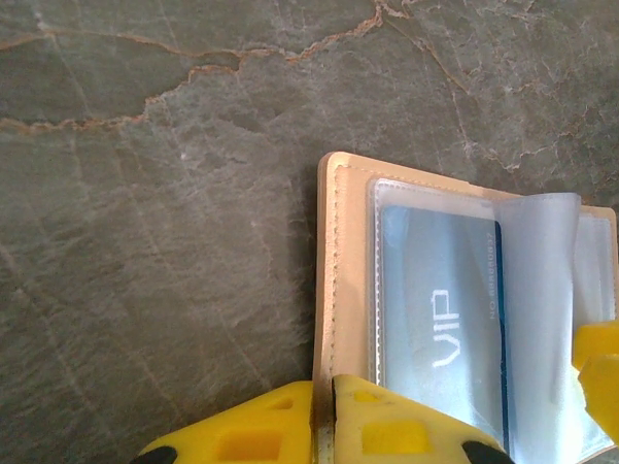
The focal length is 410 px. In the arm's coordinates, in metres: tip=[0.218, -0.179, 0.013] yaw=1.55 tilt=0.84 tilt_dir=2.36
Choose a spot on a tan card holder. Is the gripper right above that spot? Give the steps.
Tan card holder: pixel (345, 308)
Where the gripper would land: (318, 394)
Error right in the image: about 0.004 m
Error up in the image: about 0.021 m
Image right, in the arm's axes = (cos(yaw), sin(yaw)) = (cos(1.55), sin(1.55)) = (0.021, 1.000)
Image up, in the arm's axes = (-sin(yaw), cos(yaw)) = (-1.000, 0.021)
Move = error right * image right + error up * image up = 0.004 * (0.021, 1.000) + 0.021 * (-1.000, 0.021) = (-0.021, 0.004) m
Target = tip + move = (0.218, -0.179) + (-0.021, 0.004) = (0.197, -0.175) m
Distance to move = sqrt((-0.021)^2 + 0.004^2) = 0.021 m
Lined up (within 0.02 m)? 0.021 >= 0.02, so no
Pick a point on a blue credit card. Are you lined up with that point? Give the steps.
Blue credit card: pixel (438, 299)
Where the gripper would land: (318, 394)
Error right in the image: about 0.035 m
Error up in the image: about 0.023 m
Image right, in the arm's axes = (cos(yaw), sin(yaw)) = (cos(1.55), sin(1.55)) = (0.021, 1.000)
Image up, in the arm's axes = (-sin(yaw), cos(yaw)) = (-1.000, 0.021)
Move = error right * image right + error up * image up = 0.035 * (0.021, 1.000) + 0.023 * (-1.000, 0.021) = (-0.022, 0.035) m
Target = tip + move = (0.218, -0.179) + (-0.022, 0.035) = (0.196, -0.144) m
Distance to move = sqrt((-0.022)^2 + 0.035^2) = 0.041 m
Lined up (within 0.02 m)? 0.041 >= 0.02, so no
